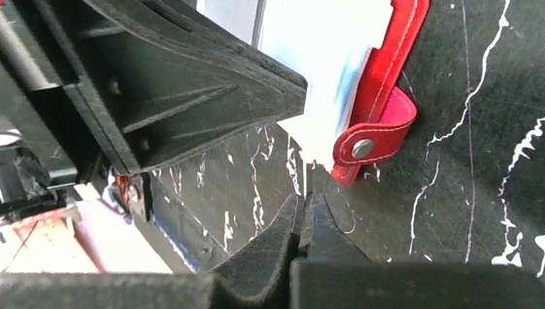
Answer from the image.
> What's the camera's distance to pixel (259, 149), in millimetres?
Depth: 283 mm.
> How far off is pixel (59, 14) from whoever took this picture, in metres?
That's 0.139 m.
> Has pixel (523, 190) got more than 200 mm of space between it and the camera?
no
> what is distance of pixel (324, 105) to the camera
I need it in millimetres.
I'd estimate 205 mm.
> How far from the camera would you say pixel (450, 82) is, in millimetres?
It's 158 mm away.
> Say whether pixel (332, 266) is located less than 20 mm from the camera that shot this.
no
